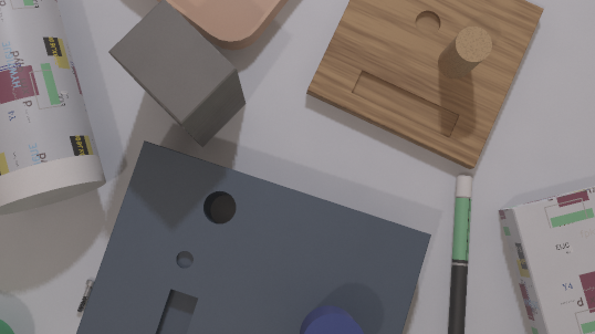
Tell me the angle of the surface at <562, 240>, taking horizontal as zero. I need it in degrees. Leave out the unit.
0
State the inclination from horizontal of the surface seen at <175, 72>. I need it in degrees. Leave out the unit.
0
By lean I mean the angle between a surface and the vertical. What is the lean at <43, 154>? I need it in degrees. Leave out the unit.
69
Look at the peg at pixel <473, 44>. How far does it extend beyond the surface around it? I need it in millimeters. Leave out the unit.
51
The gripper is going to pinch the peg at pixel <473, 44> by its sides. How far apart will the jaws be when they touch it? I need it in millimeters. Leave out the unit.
20
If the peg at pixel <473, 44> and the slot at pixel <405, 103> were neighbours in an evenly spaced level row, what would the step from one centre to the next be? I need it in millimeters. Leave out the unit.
38
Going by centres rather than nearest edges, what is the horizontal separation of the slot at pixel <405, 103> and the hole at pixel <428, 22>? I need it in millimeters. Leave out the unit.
51
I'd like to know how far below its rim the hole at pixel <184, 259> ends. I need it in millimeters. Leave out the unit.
5
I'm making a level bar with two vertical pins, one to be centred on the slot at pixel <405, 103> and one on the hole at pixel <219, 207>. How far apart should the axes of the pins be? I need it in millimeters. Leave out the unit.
123
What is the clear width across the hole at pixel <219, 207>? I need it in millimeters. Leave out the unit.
18
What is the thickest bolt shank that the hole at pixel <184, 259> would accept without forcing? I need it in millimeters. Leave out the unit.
9
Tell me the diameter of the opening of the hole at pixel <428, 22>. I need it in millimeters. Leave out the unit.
15
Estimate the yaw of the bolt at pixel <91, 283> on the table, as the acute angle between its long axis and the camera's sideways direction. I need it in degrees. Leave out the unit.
69
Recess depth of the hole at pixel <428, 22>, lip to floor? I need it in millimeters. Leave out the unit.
5
